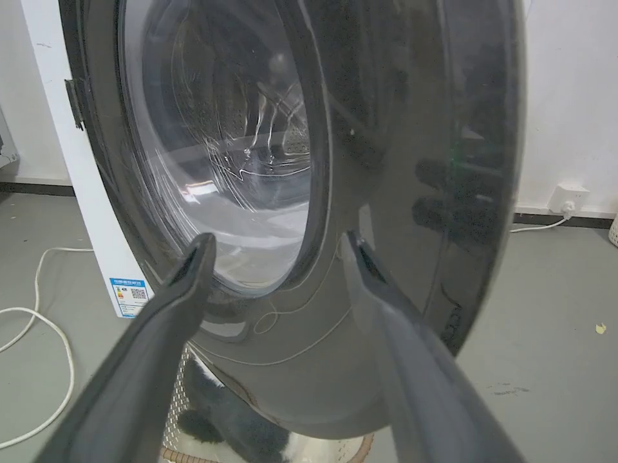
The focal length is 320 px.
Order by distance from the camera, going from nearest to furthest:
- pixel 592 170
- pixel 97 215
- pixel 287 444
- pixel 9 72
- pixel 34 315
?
pixel 287 444, pixel 97 215, pixel 34 315, pixel 9 72, pixel 592 170

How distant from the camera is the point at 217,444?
1.506 ft

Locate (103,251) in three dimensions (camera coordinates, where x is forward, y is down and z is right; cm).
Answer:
(52.9, 3.7, -36.8)

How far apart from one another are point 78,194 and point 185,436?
0.413m

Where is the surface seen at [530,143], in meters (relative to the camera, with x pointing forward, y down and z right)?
(0.993, -0.273, 0.685)

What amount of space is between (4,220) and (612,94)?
1925mm

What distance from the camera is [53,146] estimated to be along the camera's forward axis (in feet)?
3.188

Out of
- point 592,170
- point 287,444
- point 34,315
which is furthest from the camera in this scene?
point 592,170

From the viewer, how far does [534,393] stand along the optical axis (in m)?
0.621

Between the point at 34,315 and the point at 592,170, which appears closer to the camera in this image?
the point at 34,315

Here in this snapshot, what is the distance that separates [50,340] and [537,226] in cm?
147.0

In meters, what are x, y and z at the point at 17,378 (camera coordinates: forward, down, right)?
(0.526, 0.276, -0.543)

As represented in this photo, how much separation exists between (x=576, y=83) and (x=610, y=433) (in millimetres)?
880

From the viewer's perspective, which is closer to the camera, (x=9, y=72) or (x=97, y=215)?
(x=97, y=215)

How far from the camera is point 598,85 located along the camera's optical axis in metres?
0.900

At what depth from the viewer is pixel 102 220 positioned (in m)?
0.491

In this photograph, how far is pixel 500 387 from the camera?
0.626 m

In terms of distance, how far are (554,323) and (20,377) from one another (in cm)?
115.3

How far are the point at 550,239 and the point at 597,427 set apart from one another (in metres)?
0.675

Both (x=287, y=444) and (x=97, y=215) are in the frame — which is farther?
(x=97, y=215)

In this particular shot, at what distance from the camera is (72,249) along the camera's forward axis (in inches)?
32.82

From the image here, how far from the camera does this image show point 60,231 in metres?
0.900

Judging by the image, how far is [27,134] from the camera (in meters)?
0.953
